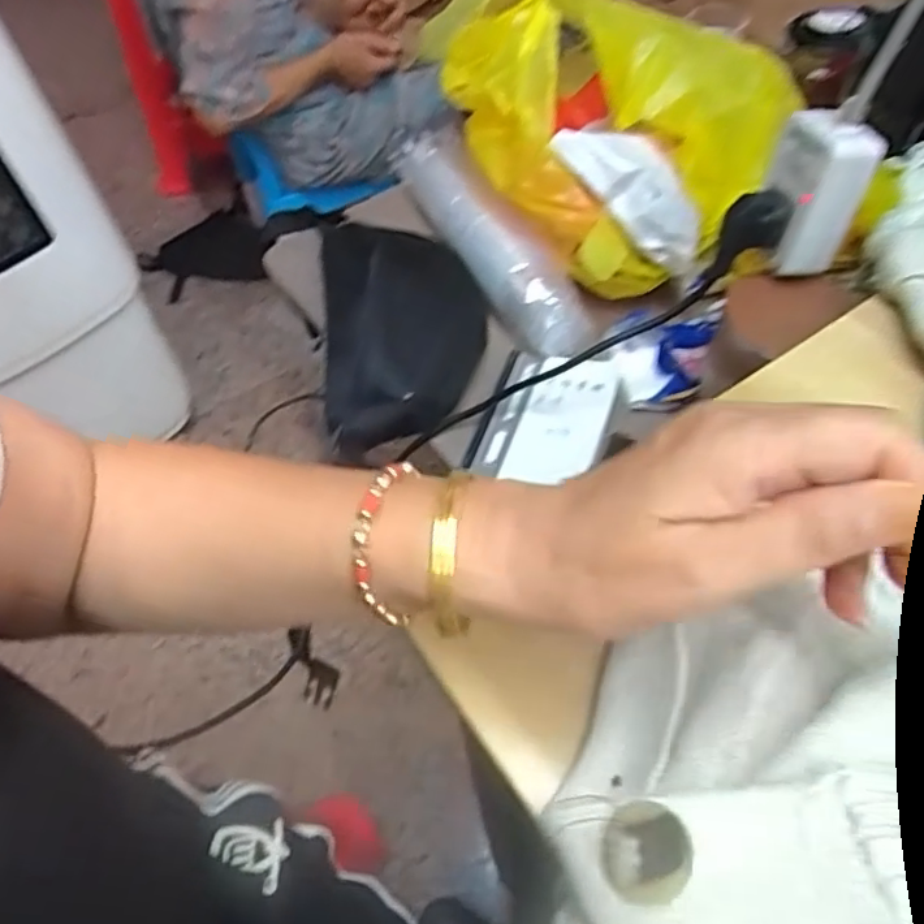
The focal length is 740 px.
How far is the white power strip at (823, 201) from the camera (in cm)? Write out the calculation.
Opposite edges: (847, 120), (774, 275)
Physical span ~ 10.8 cm
Span in the image = sqrt((847 - 774)**2 + (275 - 120)**2) = 171 px
Distance = focal length * physical span / span in the image = 740 * 10.8 / 171 = 46.7 cm
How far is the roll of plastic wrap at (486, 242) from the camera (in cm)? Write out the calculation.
Opposite edges: (417, 140), (575, 354)
Physical span ~ 25.3 cm
Span in the image = sqrt((575 - 417)**2 + (354 - 140)**2) = 266 px
Distance = focal length * physical span / span in the image = 740 * 25.3 / 266 = 70.4 cm
